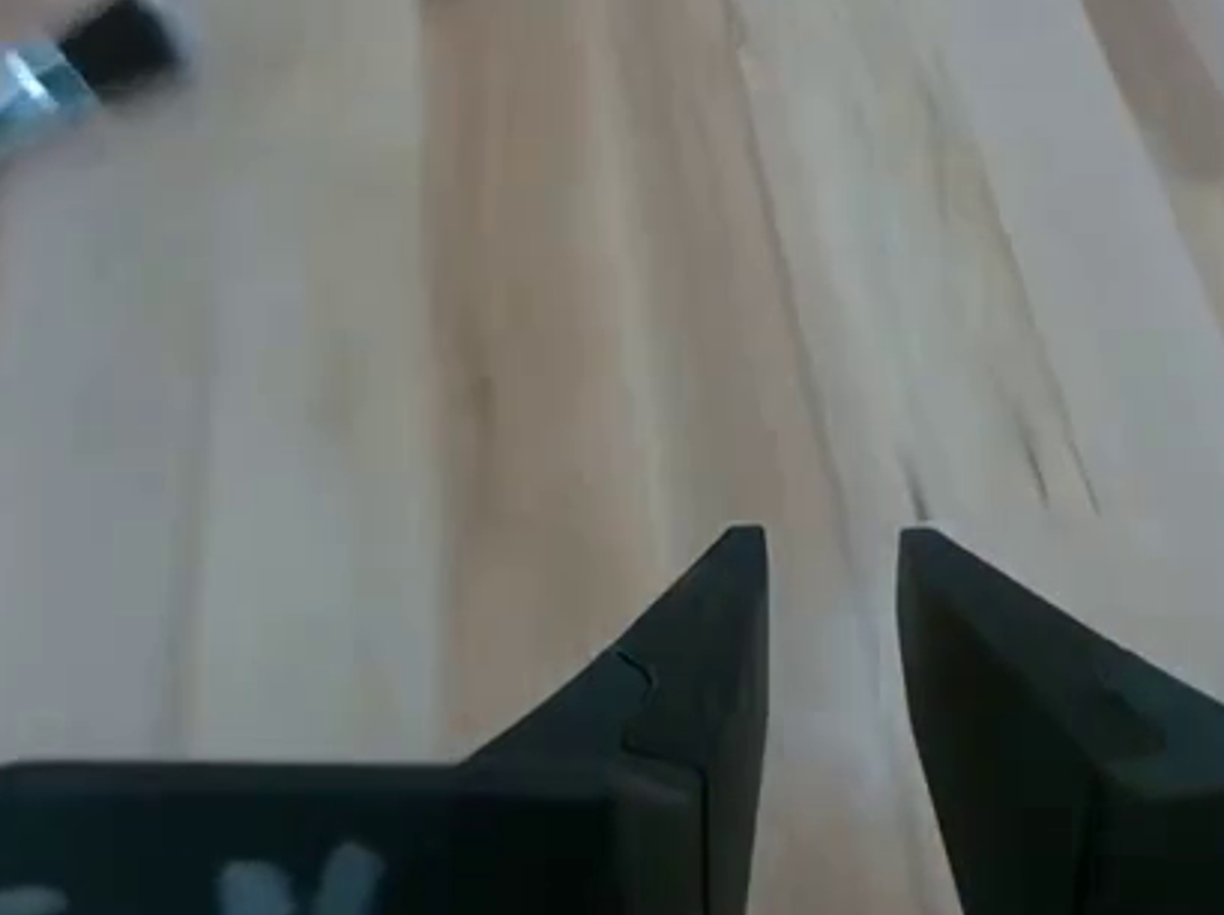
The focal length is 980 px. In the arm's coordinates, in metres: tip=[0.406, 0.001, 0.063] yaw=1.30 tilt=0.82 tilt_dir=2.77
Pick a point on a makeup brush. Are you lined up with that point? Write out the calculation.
Makeup brush: pixel (34, 85)
Spot straight below the gripper: (750, 677)
Gap right in the picture ≈ -0.161 m
Gap up in the picture ≈ 0.123 m
Picture right, in the arm's axes = (cos(yaw), sin(yaw)) = (cos(1.30), sin(1.30)) = (0.267, 0.964)
Picture up, in the arm's axes = (-sin(yaw), cos(yaw)) = (-0.964, 0.267)
Move = gap right × picture right + gap up × picture up = -0.161 × (0.267, 0.964) + 0.123 × (-0.964, 0.267) = (-0.162, -0.122) m
Target = tip + move = (0.406, 0.001) + (-0.162, -0.122) = (0.244, -0.121) m
Length of the move = √((-0.162)² + (-0.122)²) = 0.203 m
Lined up (within 0.02 m)? 0.203 ≥ 0.02, so no
